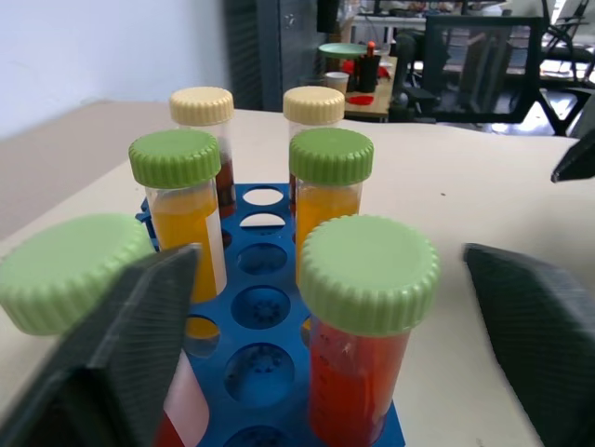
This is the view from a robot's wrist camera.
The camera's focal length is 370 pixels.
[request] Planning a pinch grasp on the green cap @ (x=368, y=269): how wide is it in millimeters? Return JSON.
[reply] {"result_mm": 32}
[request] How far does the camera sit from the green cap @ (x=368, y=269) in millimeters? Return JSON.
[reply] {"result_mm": 87}
